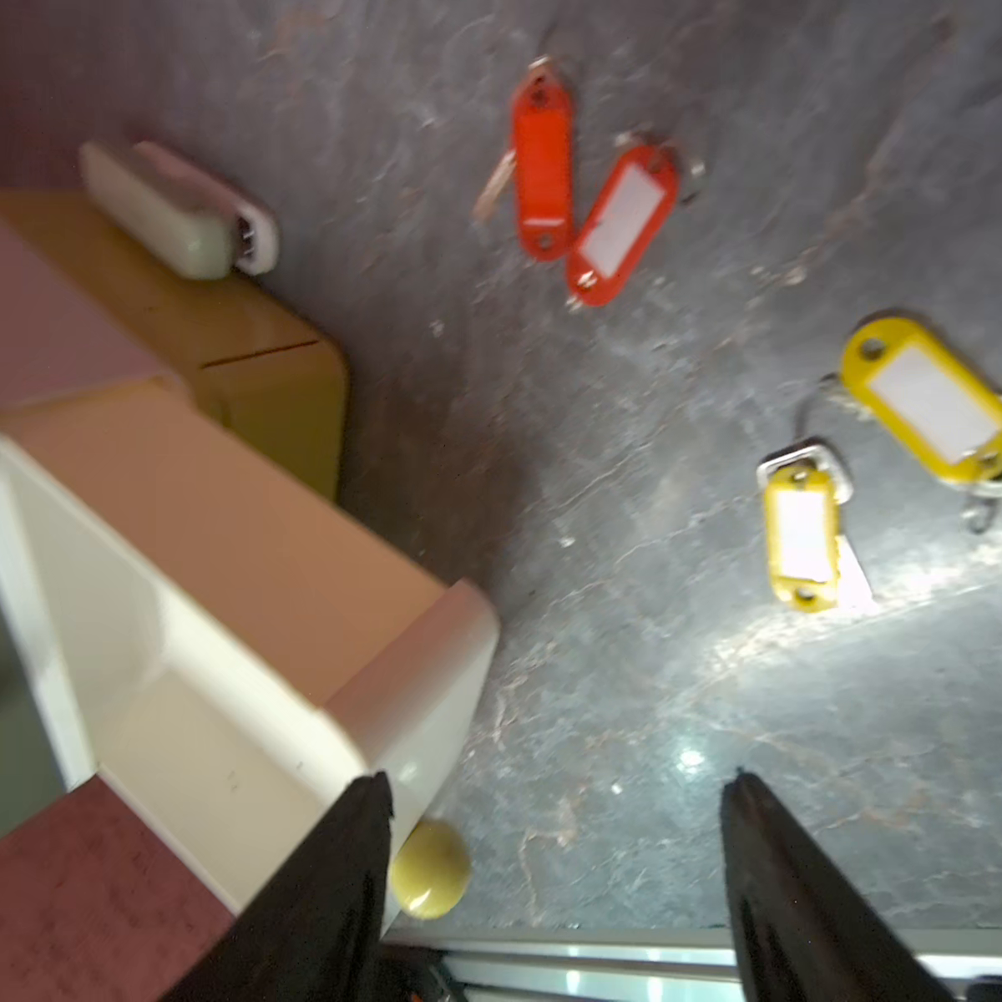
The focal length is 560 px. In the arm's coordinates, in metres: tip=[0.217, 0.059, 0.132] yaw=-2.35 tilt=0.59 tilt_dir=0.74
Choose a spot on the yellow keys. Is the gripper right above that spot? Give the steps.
Yellow keys: at (928, 401)
Where the gripper would land: (758, 514)
Gap right in the picture ≈ 0.038 m
Gap up in the picture ≈ 0.044 m
Picture right, in the arm's axes = (cos(yaw), sin(yaw)) = (cos(-2.35), sin(-2.35)) = (-0.703, -0.711)
Picture up, in the arm's axes = (-sin(yaw), cos(yaw)) = (0.711, -0.703)
Move = gap right · picture right + gap up · picture up = 0.038 · (-0.703, -0.711) + 0.044 · (0.711, -0.703) = (0.005, -0.058) m
Goal = tip + move = (0.217, 0.059) + (0.005, -0.058) = (0.222, 0.001) m
Distance to move = √(0.005² + (-0.058)²) = 0.058 m
Lined up (within 0.02 m)? 0.058 ≥ 0.02, so no
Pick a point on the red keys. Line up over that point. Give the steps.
Red keys: at (623, 222)
Where the gripper would land: (758, 514)
Gap right in the picture ≈ -0.054 m
Gap up in the picture ≈ 0.083 m
Picture right, in the arm's axes = (cos(yaw), sin(yaw)) = (cos(-2.35), sin(-2.35)) = (-0.703, -0.711)
Picture up, in the arm's axes = (-sin(yaw), cos(yaw)) = (0.711, -0.703)
Move = gap right · picture right + gap up · picture up = -0.054 · (-0.703, -0.711) + 0.083 · (0.711, -0.703) = (0.097, -0.020) m
Goal = tip + move = (0.217, 0.059) + (0.097, -0.020) = (0.314, 0.039) m
Distance to move = √(0.097² + (-0.020)²) = 0.099 m
Lined up to begin with (within 0.02 m)? 0.099 ≥ 0.02, so no
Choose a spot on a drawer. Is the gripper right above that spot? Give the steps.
Drawer: at (206, 555)
Where the gripper would land: (758, 514)
Gap right in the picture ≈ -0.125 m
Gap up in the picture ≈ 0.000 m
Picture right, in the arm's axes = (cos(yaw), sin(yaw)) = (cos(-2.35), sin(-2.35)) = (-0.703, -0.711)
Picture up, in the arm's axes = (-sin(yaw), cos(yaw)) = (0.711, -0.703)
Move = gap right · picture right + gap up · picture up = -0.125 · (-0.703, -0.711) + 0.000 · (0.711, -0.703) = (0.088, 0.089) m
Goal = tip + move = (0.217, 0.059) + (0.088, 0.089) = (0.305, 0.148) m
Distance to move = √(0.088² + 0.089²) = 0.125 m
Lined up (within 0.02 m)? 0.125 ≥ 0.02, so no
